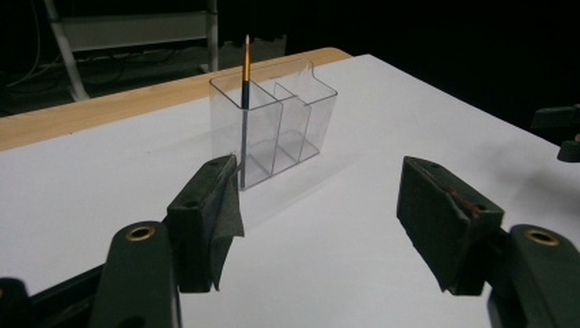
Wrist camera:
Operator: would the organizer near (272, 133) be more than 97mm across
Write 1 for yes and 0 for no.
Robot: 1
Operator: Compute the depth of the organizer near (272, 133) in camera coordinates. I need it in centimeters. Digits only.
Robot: 29
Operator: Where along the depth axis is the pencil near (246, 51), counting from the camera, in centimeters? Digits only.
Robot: 28
